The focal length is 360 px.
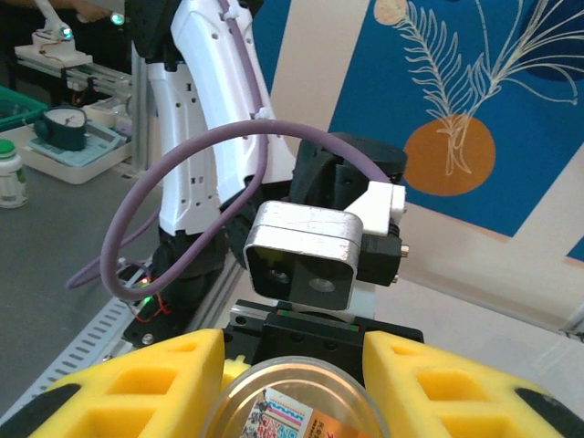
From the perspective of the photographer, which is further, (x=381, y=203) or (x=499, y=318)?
(x=499, y=318)

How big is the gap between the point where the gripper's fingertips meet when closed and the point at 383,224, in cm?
6.8

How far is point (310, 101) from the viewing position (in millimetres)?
655

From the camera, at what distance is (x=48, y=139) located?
27.53 inches

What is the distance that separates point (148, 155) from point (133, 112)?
93 millimetres

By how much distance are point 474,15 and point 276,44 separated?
0.314 metres

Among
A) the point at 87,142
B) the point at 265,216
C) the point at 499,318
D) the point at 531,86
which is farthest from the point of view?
the point at 87,142

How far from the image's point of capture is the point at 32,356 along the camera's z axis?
0.424m

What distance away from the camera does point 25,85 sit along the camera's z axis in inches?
46.21

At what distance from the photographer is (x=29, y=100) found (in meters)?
1.066

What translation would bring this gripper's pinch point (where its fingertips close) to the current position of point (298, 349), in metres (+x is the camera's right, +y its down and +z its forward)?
(0.003, 0.027, 0.073)

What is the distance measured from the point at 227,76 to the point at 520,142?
0.546m

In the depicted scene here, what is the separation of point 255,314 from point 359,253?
71 millimetres

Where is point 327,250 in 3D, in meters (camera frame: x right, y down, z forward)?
(0.013, 0.011, 0.123)

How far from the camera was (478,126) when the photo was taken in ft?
2.007

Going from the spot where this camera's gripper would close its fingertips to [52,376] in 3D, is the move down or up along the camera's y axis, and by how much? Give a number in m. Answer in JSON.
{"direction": "down", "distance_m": 0.149}

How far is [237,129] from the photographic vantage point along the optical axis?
16.2cm

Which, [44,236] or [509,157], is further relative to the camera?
[509,157]

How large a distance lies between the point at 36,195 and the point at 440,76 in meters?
0.737

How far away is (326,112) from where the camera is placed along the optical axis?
658 millimetres

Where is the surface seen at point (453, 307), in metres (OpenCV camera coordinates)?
(0.315, 0.171, 0.685)

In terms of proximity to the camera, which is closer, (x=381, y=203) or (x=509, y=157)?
(x=381, y=203)

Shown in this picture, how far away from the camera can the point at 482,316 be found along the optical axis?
68.6cm

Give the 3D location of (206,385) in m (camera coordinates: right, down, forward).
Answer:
(-0.017, 0.033, 0.071)

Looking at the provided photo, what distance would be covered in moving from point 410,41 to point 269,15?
0.772 feet

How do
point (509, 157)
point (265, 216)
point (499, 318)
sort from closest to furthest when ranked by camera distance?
point (265, 216), point (509, 157), point (499, 318)

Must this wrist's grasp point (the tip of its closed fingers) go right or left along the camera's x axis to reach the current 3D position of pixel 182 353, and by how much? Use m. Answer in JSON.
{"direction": "left", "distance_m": 0.025}
